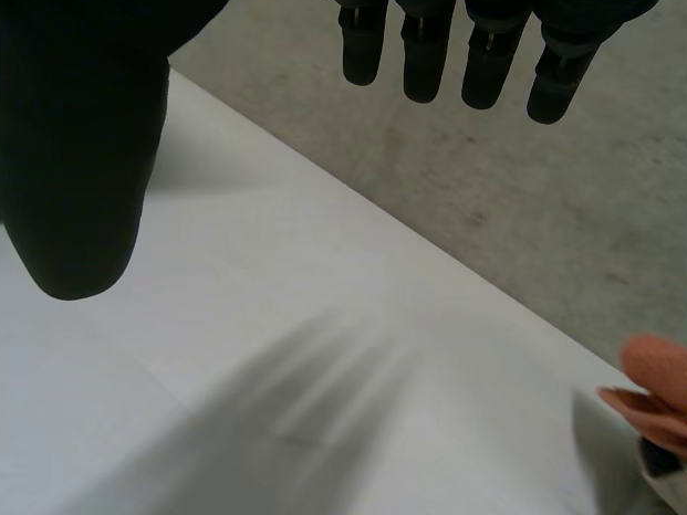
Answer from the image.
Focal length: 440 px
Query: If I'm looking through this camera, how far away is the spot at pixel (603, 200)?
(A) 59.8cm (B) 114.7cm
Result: (A)
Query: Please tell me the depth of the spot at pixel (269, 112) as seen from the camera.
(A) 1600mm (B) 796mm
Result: (B)
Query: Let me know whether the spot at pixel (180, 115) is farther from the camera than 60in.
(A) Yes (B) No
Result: (B)
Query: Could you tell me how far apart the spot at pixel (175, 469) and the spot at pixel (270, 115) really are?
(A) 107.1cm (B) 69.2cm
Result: (B)
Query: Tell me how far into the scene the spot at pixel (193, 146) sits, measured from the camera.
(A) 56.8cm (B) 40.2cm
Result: (A)
